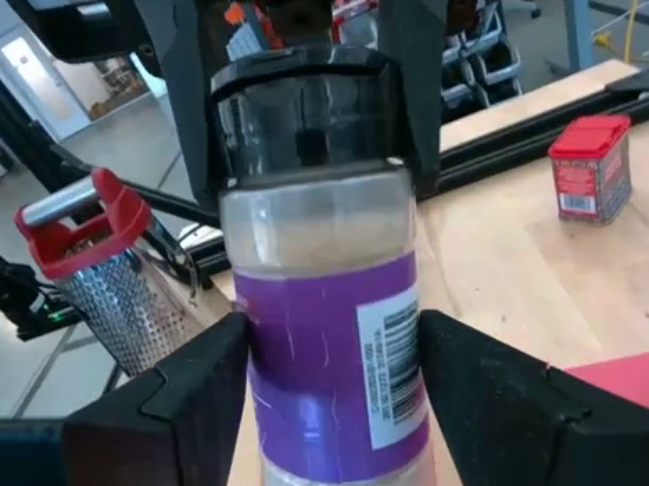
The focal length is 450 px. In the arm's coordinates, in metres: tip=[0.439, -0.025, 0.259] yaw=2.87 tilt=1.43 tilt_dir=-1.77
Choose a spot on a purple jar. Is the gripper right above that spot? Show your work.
Purple jar: pixel (319, 333)
Where the gripper would land: (330, 327)
Offset right in the image ≈ 0.001 m
Offset up in the image ≈ -0.015 m
Image right, in the arm's axes = (cos(yaw), sin(yaw)) = (cos(2.87), sin(2.87)) = (-0.963, 0.268)
Image up, in the arm's axes = (-sin(yaw), cos(yaw)) = (-0.268, -0.963)
Move = offset right * image right + offset up * image up = 0.001 * (-0.963, 0.268) + (-0.015) * (-0.268, -0.963) = (0.003, 0.015) m
Goal = tip + move = (0.439, -0.025) + (0.003, 0.015) = (0.442, -0.010) m
Length of the move = sqrt(0.003^2 + 0.015^2) = 0.015 m
Lined up (within 0.02 m)? 0.015 < 0.02, so yes
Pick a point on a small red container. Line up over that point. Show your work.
Small red container: pixel (592, 165)
Where the gripper would land: (330, 327)
Offset right in the image ≈ 0.205 m
Offset up in the image ≈ 0.286 m
Image right, in the arm's axes = (cos(yaw), sin(yaw)) = (cos(2.87), sin(2.87)) = (-0.963, 0.268)
Image up, in the arm's axes = (-sin(yaw), cos(yaw)) = (-0.268, -0.963)
Move = offset right * image right + offset up * image up = 0.205 * (-0.963, 0.268) + 0.286 * (-0.268, -0.963) = (-0.274, -0.220) m
Goal = tip + move = (0.439, -0.025) + (-0.274, -0.220) = (0.165, -0.245) m
Length of the move = sqrt((-0.274)^2 + (-0.220)^2) = 0.351 m
Already lined up (within 0.02 m)? 0.351 >= 0.02, so no
